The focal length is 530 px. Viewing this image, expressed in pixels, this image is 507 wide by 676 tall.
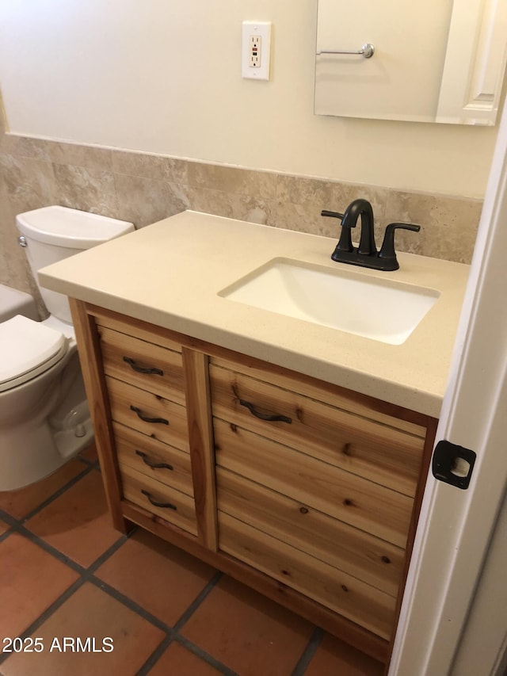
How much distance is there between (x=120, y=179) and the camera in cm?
172

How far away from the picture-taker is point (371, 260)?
125 centimetres

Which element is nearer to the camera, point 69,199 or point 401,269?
point 401,269

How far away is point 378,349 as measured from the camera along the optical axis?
0.92 m

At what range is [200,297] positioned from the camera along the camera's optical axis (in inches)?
43.8

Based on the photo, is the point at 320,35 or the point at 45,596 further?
the point at 45,596

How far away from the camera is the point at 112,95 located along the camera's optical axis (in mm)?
1627

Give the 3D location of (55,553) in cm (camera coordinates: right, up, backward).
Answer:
(-59, -64, -159)

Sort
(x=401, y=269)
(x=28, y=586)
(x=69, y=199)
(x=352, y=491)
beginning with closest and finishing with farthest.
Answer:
(x=352, y=491) < (x=401, y=269) < (x=28, y=586) < (x=69, y=199)

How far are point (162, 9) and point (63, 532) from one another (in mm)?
1541

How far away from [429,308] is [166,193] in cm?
90

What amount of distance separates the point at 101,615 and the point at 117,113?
4.76 feet

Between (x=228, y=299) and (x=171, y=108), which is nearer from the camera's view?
(x=228, y=299)

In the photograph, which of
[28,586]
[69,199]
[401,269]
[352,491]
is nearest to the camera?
[352,491]

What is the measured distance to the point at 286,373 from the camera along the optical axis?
3.26 ft

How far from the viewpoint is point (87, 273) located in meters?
1.23

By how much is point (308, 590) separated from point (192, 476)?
38 cm

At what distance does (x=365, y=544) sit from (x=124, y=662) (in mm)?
701

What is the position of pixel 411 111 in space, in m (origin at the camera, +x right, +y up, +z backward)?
(0.35, 0.51, -1.18)

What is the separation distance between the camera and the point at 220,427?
3.87 feet

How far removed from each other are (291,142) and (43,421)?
1.19 metres

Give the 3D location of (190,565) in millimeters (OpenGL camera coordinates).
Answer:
(-184, -665, -1553)

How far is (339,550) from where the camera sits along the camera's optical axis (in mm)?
1130
